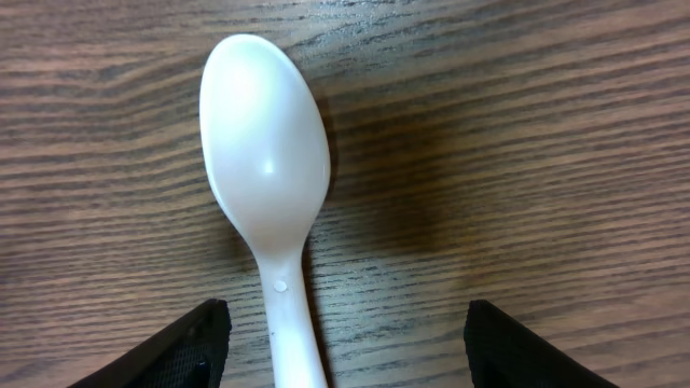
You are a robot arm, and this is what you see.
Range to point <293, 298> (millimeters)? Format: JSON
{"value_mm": 102}

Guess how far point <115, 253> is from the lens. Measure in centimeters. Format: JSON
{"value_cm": 10.9}

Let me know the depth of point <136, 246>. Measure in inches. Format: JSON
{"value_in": 4.3}

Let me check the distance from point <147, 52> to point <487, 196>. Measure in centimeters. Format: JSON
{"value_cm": 10.1}

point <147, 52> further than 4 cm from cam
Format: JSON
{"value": true}

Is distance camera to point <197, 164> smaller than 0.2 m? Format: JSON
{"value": true}

